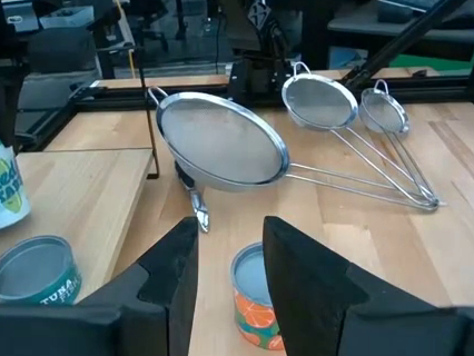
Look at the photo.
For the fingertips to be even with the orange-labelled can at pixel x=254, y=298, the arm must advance five inches.
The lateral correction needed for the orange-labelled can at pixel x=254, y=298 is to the right.
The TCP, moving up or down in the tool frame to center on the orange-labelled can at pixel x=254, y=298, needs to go five inches down.
